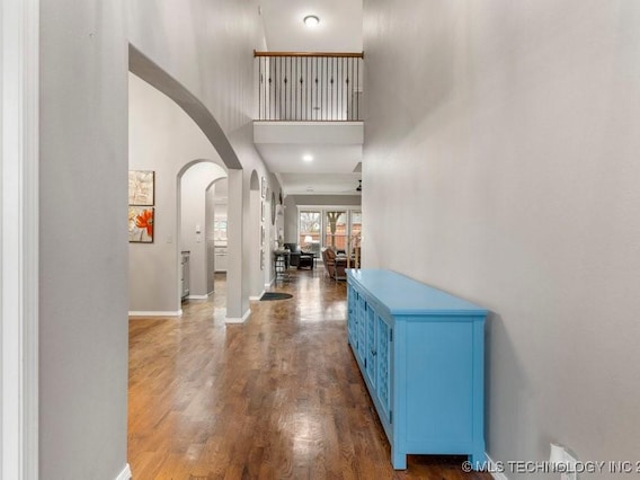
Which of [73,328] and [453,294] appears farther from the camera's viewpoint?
[453,294]

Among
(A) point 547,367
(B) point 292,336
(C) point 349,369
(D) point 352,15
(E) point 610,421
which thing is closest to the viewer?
(E) point 610,421

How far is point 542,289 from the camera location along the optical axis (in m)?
1.54

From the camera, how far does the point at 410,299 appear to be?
226 centimetres

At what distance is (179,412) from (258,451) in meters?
0.78

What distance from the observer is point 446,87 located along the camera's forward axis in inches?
96.1

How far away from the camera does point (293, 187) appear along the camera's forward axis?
12.5 metres

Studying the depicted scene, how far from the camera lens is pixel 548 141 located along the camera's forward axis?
4.91 ft

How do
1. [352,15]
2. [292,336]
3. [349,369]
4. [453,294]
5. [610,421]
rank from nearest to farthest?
[610,421], [453,294], [349,369], [292,336], [352,15]

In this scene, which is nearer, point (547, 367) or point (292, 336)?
point (547, 367)

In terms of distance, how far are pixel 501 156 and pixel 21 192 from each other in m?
2.04

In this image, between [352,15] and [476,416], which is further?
[352,15]

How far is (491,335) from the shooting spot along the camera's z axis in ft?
6.43

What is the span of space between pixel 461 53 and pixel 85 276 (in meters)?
2.39

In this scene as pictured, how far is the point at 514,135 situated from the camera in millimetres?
1719

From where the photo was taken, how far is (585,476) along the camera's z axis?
1.32 metres

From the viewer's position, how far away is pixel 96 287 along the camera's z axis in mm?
1570

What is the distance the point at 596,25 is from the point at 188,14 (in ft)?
8.36

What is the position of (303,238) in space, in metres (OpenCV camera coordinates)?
(-0.69, -0.07, 14.64)

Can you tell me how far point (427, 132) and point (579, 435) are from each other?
2156mm

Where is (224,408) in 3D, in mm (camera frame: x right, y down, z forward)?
(-708, 1248, 2627)

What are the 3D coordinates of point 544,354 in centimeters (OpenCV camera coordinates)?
(93, 48, 153)

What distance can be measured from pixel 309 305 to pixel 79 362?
518 cm
